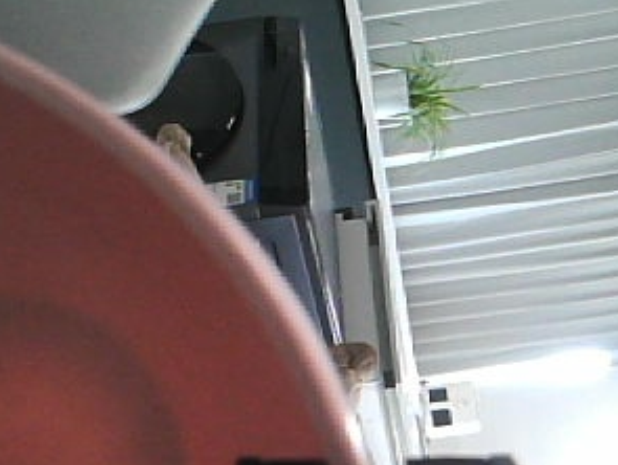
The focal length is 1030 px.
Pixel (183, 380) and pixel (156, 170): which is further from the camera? pixel (183, 380)
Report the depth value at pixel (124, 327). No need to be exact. 154 mm
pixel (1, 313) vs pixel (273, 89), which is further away pixel (273, 89)
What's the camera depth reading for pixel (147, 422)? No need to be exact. 158 mm
